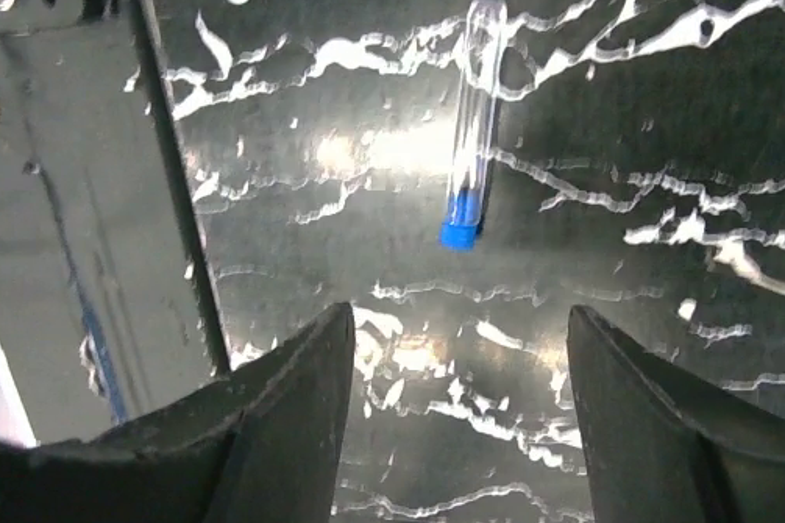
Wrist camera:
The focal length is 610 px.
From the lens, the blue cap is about 22.0 centimetres away.
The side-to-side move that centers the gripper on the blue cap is 0.2 centimetres left.
